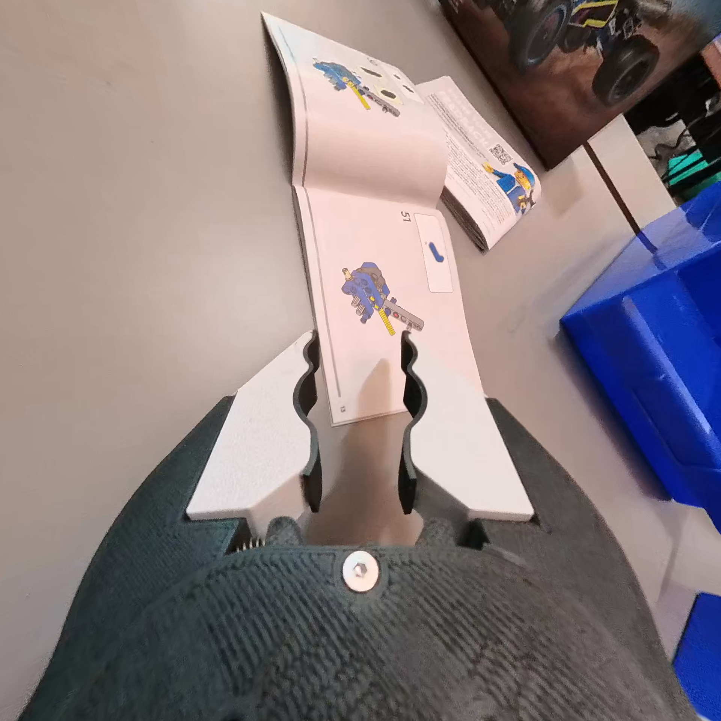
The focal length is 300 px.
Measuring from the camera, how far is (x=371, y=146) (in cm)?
17.8

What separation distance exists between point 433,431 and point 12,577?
0.450 feet

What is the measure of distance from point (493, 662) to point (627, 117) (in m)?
2.22

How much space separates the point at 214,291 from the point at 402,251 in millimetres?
115

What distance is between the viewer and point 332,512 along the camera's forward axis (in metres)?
0.14

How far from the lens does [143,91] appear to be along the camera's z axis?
14.7cm

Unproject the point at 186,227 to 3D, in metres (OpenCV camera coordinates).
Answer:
(-0.081, -0.062, 0.142)

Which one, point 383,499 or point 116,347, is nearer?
point 116,347

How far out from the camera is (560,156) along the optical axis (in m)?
0.29

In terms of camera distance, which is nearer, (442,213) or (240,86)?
(240,86)

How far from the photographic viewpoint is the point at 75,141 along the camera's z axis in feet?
0.43

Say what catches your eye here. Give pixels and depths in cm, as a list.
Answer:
- dark set box [566, 58]: 24.8 cm
- blue bin [655, 351]: 20.0 cm
- folded leaflet [487, 163]: 24.6 cm
- open instruction booklet [370, 242]: 18.4 cm

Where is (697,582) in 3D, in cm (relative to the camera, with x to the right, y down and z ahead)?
(32.2, 21.2, 28.9)

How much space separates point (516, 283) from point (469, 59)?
230 mm

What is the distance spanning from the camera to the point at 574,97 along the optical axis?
25.7 cm

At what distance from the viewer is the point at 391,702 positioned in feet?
0.12

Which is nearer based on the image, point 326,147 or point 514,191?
point 326,147

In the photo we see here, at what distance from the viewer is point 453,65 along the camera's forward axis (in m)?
0.27
